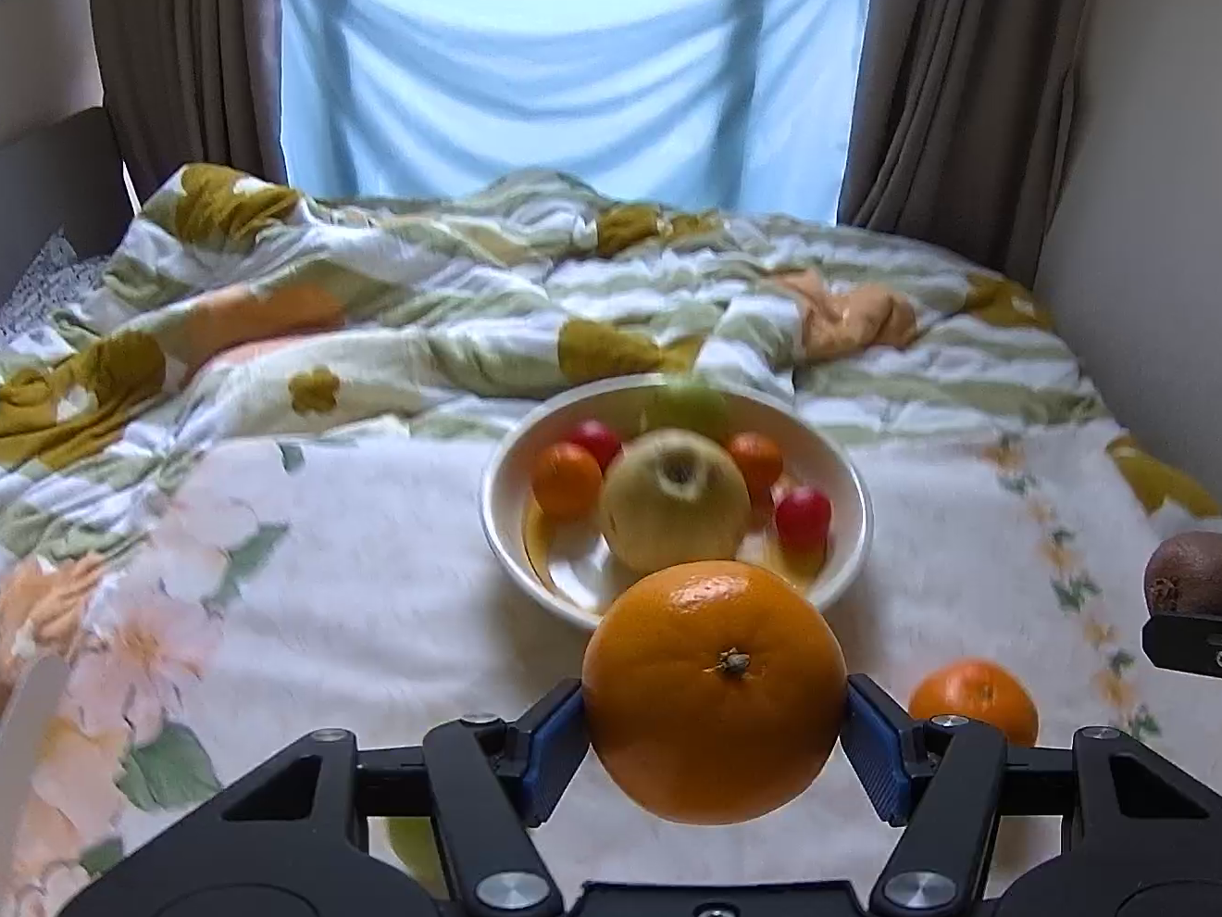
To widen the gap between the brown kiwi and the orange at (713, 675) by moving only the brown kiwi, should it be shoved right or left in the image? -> Right.
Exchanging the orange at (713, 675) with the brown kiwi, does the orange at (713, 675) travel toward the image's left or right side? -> Right.
